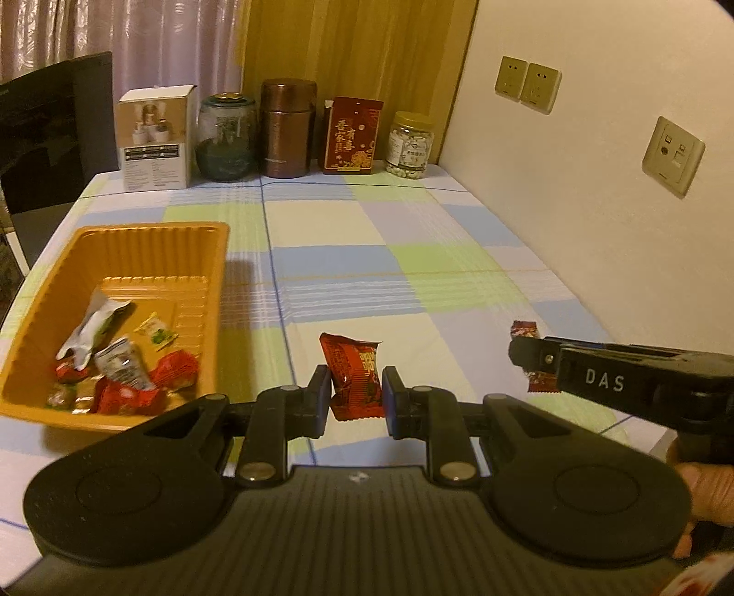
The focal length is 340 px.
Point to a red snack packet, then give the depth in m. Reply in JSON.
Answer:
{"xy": [356, 383], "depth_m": 0.153}

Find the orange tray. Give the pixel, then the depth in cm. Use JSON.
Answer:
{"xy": [152, 239], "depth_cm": 36.2}

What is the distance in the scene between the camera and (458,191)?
29.18 inches

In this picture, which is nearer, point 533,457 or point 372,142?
point 533,457

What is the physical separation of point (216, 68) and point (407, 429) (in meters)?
1.60

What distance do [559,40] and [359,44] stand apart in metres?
0.41

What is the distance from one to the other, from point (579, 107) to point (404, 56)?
409 millimetres

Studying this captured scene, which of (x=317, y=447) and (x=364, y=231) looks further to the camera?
(x=364, y=231)

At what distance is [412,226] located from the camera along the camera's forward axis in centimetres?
57.8

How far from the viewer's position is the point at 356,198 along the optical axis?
2.074 ft

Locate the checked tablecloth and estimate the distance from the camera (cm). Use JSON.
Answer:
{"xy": [413, 257], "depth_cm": 50.7}

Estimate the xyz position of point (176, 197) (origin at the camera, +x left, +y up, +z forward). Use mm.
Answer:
(326, 166, 544)

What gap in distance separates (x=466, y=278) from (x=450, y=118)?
20.63 inches

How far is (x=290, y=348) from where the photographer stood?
1.139 feet

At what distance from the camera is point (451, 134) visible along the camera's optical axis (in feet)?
2.60

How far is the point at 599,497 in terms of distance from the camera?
0.04m

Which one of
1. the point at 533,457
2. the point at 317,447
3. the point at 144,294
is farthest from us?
the point at 144,294

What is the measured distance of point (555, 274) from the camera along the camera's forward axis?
53.9 cm

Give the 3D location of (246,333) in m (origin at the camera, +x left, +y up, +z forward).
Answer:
(0.119, -0.047, 0.353)

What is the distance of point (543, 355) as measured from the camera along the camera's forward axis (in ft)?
0.59
